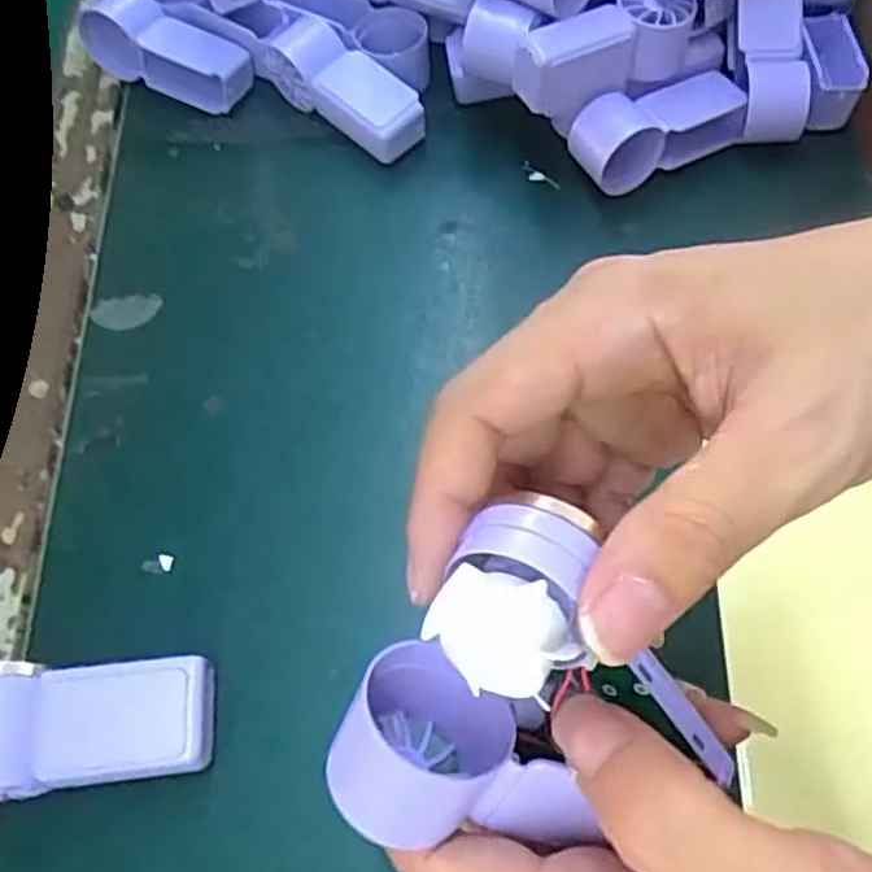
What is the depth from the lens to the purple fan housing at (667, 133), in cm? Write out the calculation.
Edge pixels: (576, 162), (737, 86)
Physical size parallel to the image plane ≈ 9.0 cm
Size in pixels = sqrt((737 - 576)^2 + (162 - 86)^2) = 178 px
Focal length ≈ 850 px
Depth = focal length * physical size / size in pixels = 850 * 9.0 / 178 = 43.0 cm
